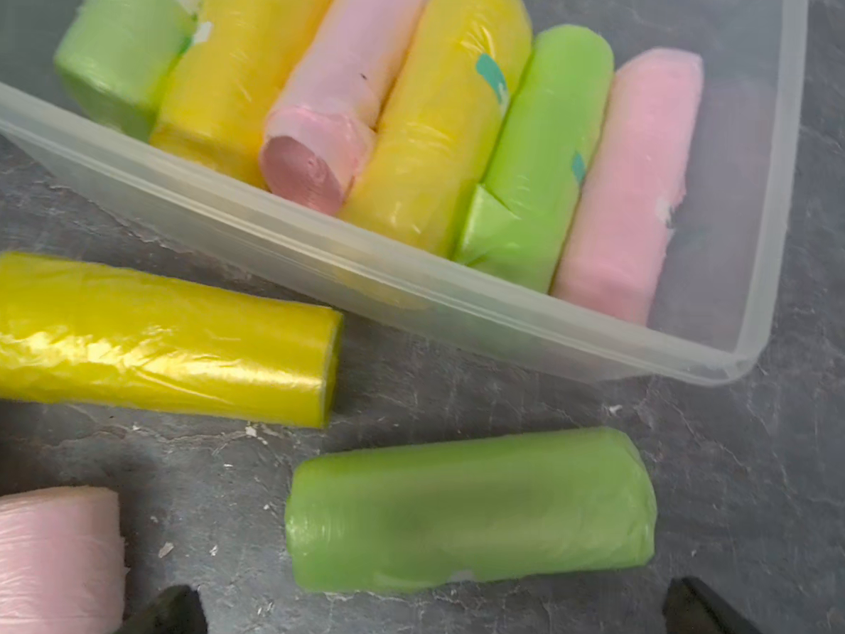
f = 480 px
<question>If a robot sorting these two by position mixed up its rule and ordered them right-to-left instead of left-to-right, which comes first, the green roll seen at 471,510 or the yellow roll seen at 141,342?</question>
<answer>The green roll.</answer>
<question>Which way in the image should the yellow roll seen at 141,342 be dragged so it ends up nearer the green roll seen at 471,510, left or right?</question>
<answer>Right.</answer>
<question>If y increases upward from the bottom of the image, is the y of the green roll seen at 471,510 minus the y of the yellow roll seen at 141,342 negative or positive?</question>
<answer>Negative.</answer>
